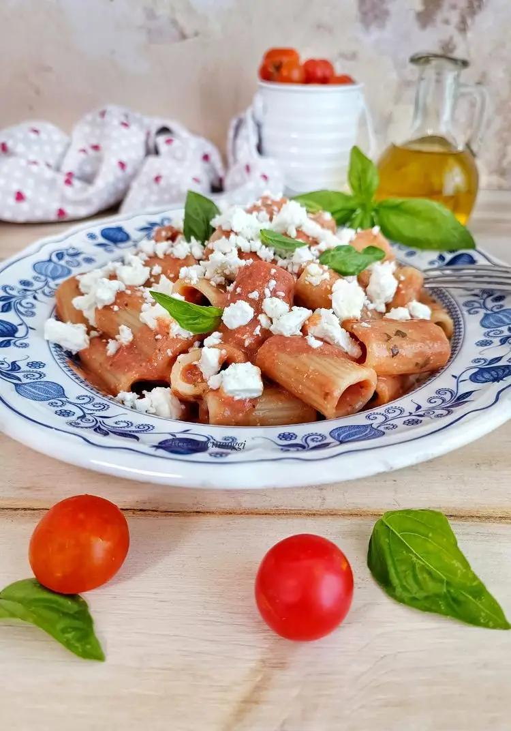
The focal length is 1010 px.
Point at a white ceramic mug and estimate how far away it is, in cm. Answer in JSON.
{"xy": [311, 131], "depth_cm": 60.6}
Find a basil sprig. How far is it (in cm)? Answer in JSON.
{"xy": [389, 211], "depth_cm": 50.9}
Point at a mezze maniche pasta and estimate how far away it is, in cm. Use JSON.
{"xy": [257, 322], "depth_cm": 41.0}
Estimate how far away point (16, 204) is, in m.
0.605
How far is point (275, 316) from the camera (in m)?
0.408
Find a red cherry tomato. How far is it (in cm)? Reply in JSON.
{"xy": [304, 587], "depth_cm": 32.2}
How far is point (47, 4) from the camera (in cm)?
63.8
